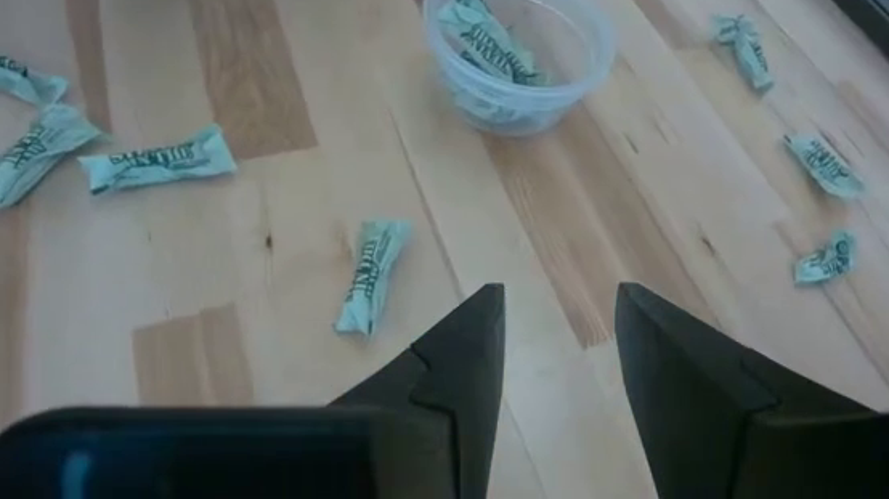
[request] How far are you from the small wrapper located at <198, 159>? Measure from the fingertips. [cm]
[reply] 21.2 cm
